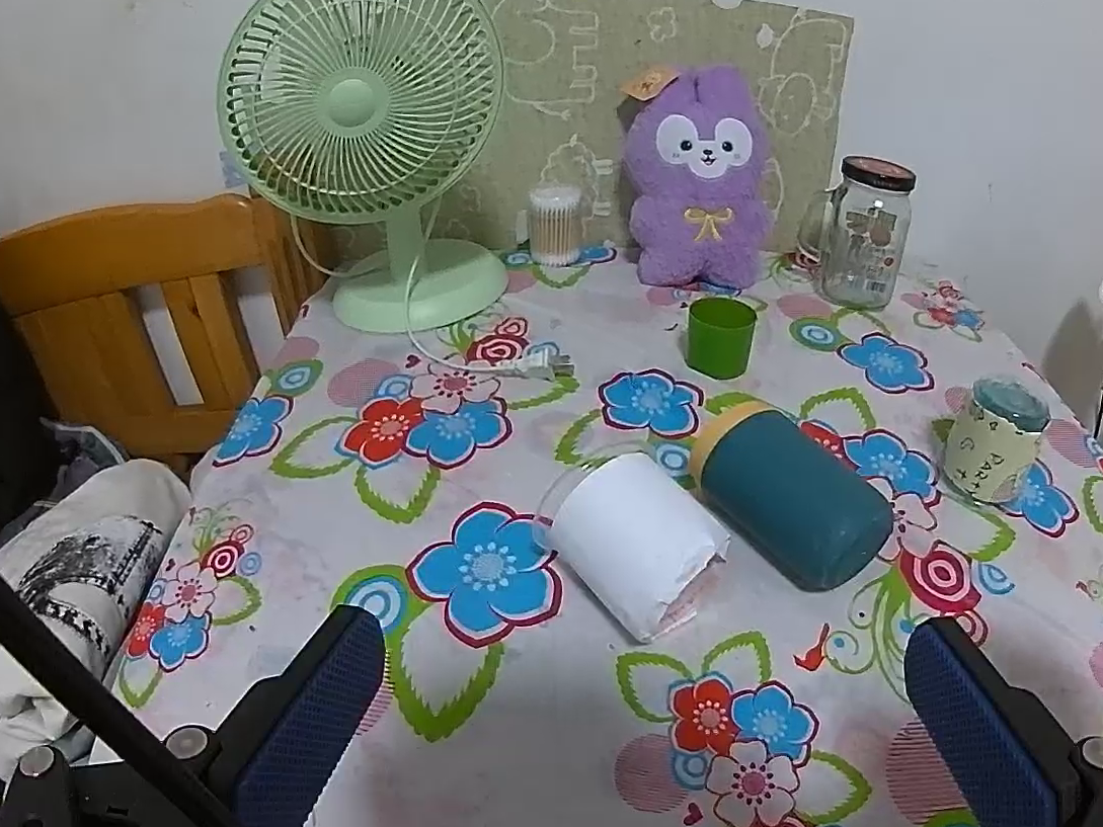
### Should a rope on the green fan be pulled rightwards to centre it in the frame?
yes

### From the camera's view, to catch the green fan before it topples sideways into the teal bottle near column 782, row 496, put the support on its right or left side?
right

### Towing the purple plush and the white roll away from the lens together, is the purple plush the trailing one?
no

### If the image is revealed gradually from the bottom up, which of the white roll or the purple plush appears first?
the white roll

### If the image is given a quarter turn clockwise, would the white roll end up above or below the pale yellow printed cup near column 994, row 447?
above

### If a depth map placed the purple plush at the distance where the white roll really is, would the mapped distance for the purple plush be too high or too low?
too low

